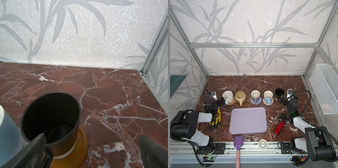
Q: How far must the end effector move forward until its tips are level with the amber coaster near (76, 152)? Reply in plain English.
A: Counting only the direction the gripper points, the amber coaster near (76, 152) is ahead of the jaw tips by 56 mm.
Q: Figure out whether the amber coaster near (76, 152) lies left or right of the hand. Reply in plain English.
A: Relative to my fingers, the amber coaster near (76, 152) is on my left.
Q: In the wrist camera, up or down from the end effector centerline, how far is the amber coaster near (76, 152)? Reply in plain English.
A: In the eye-in-hand camera, the up/down gap between the gripper's aim and the amber coaster near (76, 152) is 121 mm down.
